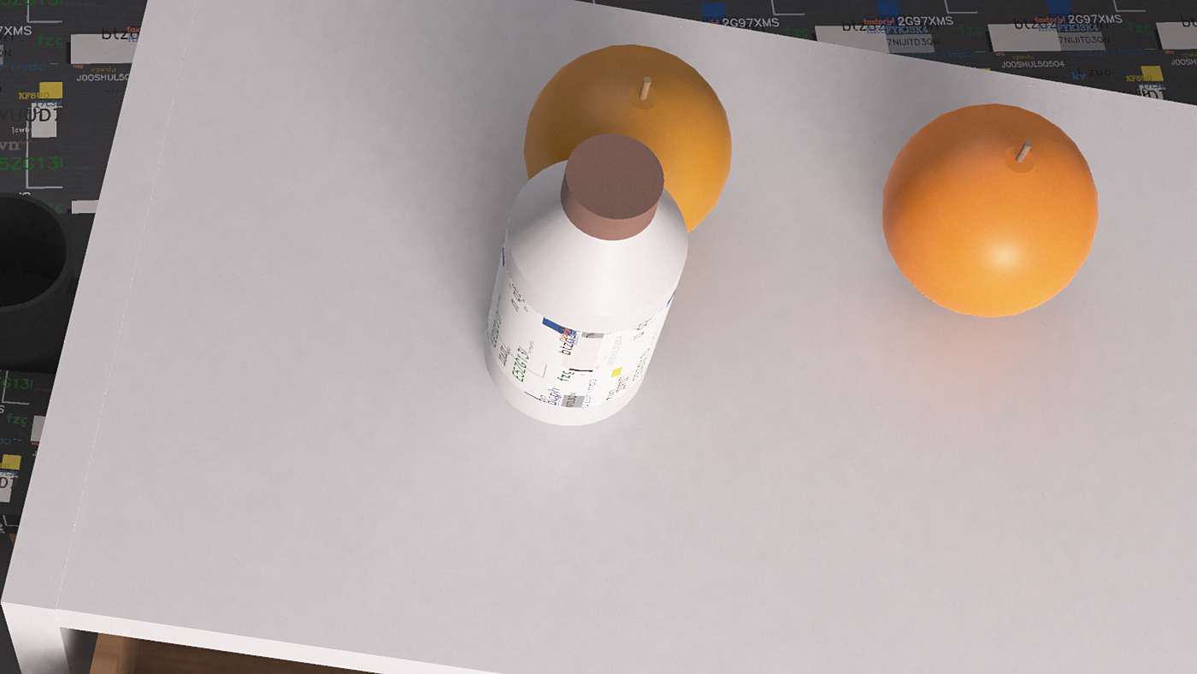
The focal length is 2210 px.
Work out how far the spot at pixel [765, 217] is from the camera's viewpoint.
[1] 48 cm
[2] 135 cm
[3] 28 cm
[4] 80 cm
4

In this picture, how far from the camera is the mug @ [28, 276]?
[1] 51 cm
[2] 33 cm
[3] 81 cm
[4] 126 cm
4

Checking: how far is the bottle @ [585, 282] from my camera right now?
[1] 68 cm
[2] 45 cm
1

Depth estimate for the spot at pixel [22, 446], please.
[1] 33 cm
[2] 17 cm
[3] 62 cm
[4] 119 cm
4

